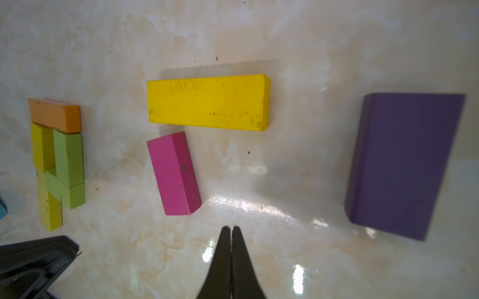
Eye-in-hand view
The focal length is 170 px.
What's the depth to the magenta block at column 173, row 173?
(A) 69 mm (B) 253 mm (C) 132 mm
C
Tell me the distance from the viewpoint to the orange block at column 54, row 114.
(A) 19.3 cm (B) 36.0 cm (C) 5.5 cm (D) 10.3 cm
A
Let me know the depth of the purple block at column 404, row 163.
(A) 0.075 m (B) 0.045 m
A
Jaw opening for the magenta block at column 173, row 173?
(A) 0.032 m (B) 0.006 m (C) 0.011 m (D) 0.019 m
A
